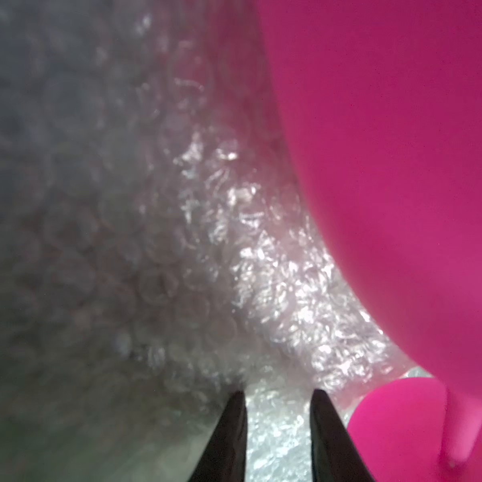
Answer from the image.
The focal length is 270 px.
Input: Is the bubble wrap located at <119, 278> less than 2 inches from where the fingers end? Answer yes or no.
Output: No.
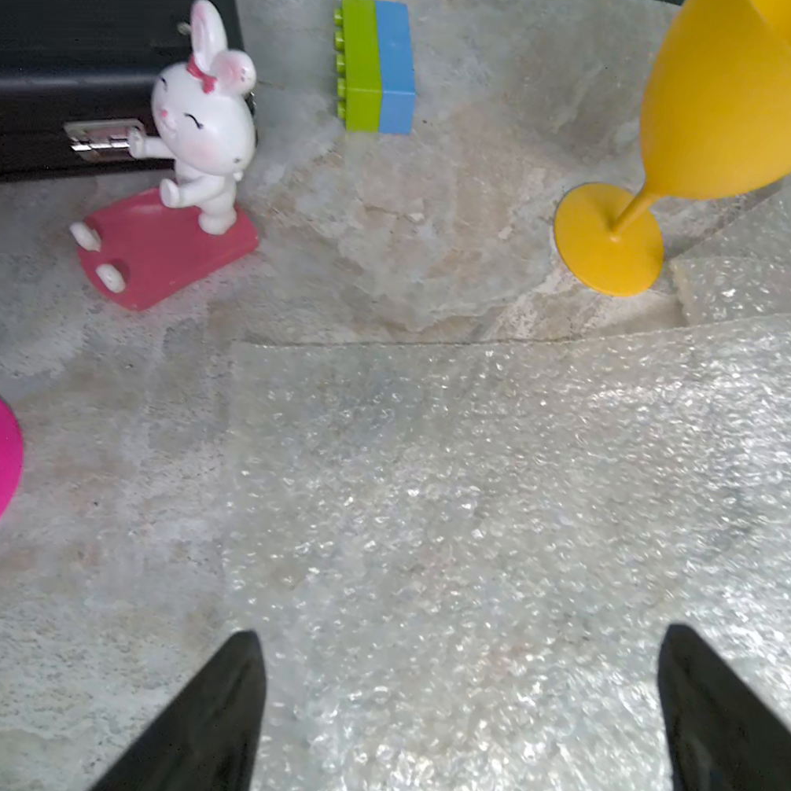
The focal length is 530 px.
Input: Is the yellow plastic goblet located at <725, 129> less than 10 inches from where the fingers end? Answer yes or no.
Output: Yes.
